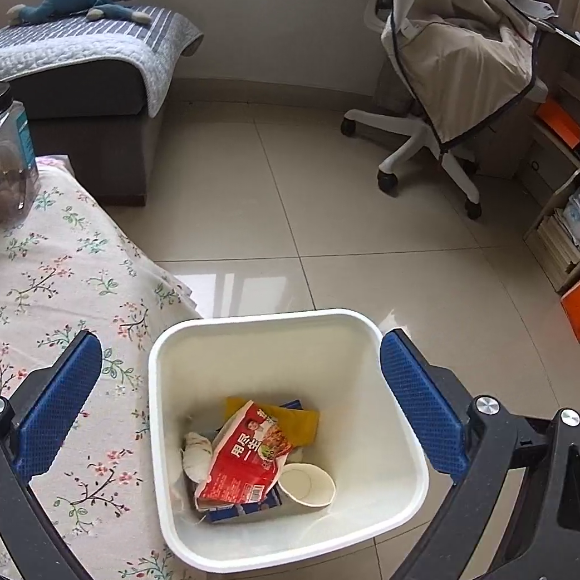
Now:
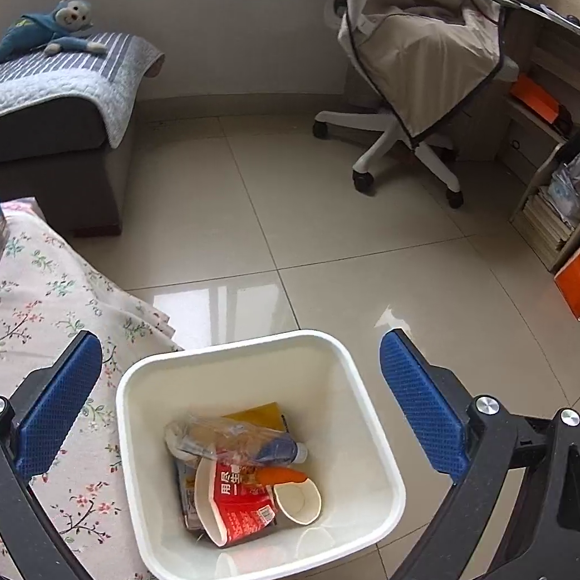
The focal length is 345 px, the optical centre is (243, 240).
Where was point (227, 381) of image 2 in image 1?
[258, 354]
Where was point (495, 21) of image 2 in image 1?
[530, 42]
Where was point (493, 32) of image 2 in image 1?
[527, 52]
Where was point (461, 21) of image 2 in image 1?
[498, 38]
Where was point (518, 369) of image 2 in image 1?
[520, 382]
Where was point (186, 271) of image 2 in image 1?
[208, 249]
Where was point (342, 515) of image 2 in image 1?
[355, 501]
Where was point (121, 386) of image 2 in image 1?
[155, 349]
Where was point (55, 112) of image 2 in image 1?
[97, 73]
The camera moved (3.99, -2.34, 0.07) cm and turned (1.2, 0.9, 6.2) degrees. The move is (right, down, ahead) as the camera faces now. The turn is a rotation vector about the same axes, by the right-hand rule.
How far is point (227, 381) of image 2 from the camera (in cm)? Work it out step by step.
Match in image 1: (258, 354)
Lens distortion: too large to triangulate
Estimated depth: about 33.4 cm
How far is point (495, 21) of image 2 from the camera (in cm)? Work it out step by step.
Match in image 1: (530, 42)
Lens distortion: too large to triangulate
Estimated depth: about 61.2 cm
